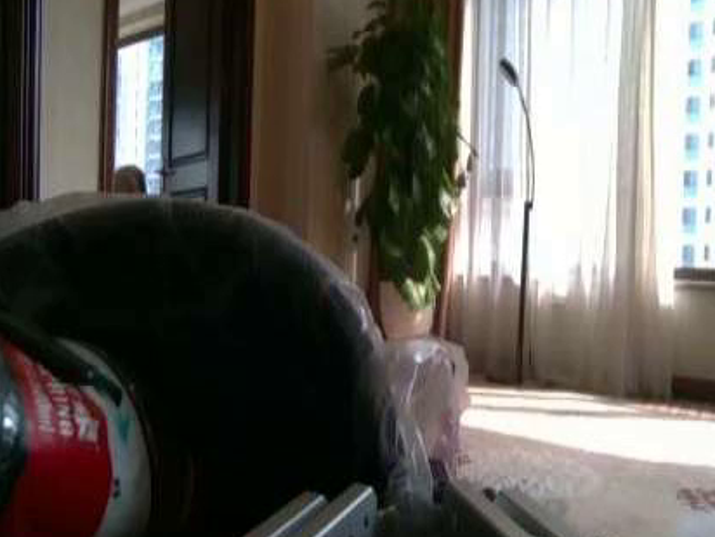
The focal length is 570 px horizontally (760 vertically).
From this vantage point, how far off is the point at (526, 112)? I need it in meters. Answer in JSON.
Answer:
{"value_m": 3.34}
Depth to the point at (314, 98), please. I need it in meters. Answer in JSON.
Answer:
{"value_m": 3.20}
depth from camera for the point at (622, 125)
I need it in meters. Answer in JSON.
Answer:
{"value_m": 3.12}
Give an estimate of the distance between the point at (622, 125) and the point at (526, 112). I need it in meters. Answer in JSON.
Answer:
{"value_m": 0.52}
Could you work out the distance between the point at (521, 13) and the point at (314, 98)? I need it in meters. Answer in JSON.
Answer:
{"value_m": 1.36}
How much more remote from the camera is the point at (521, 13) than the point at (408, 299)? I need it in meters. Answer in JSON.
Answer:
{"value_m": 0.49}
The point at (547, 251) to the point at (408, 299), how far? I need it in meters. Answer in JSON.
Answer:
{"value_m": 0.92}
